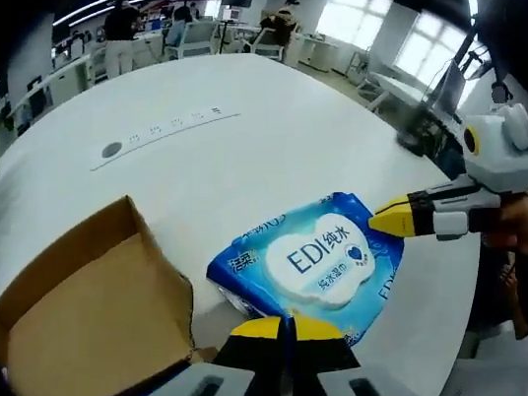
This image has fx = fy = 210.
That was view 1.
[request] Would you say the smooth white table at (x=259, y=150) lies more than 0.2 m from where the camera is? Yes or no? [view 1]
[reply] Yes.
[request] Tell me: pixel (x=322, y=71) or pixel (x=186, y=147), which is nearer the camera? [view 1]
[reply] pixel (x=186, y=147)
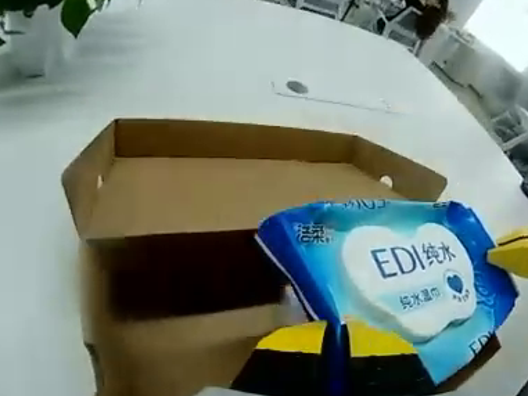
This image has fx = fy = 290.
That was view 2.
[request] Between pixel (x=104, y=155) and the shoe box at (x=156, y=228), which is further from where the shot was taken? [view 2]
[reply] pixel (x=104, y=155)
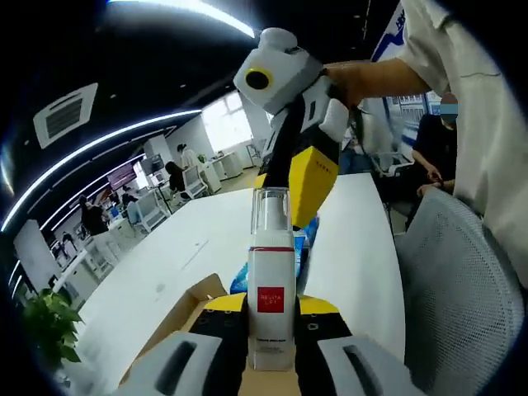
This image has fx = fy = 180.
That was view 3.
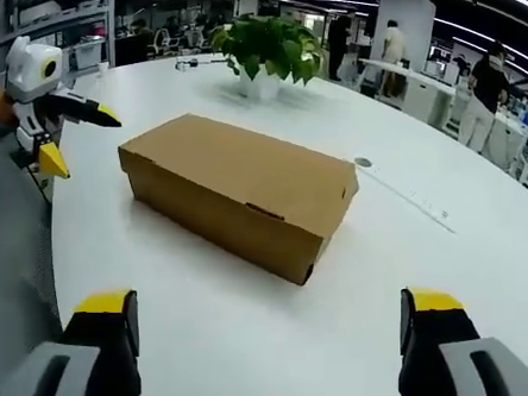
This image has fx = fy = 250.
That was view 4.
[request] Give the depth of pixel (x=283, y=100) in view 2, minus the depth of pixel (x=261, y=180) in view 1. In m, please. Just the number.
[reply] 0.185
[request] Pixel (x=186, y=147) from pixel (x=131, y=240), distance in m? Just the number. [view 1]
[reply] 0.174
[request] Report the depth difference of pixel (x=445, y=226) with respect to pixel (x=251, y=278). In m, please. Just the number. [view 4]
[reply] 0.090
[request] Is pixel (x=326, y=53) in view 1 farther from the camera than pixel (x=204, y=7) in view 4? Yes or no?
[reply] No.
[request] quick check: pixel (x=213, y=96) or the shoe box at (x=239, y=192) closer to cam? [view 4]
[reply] shoe box at (x=239, y=192)
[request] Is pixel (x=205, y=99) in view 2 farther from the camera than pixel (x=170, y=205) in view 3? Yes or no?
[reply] No.
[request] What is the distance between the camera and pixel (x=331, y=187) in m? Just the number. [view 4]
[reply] 0.277
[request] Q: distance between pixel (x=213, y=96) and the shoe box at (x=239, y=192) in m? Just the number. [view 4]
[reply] 0.652
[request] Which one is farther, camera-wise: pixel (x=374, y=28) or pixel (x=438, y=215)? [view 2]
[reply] pixel (x=374, y=28)
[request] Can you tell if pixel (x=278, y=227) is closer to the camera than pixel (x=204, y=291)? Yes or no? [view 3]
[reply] Yes.
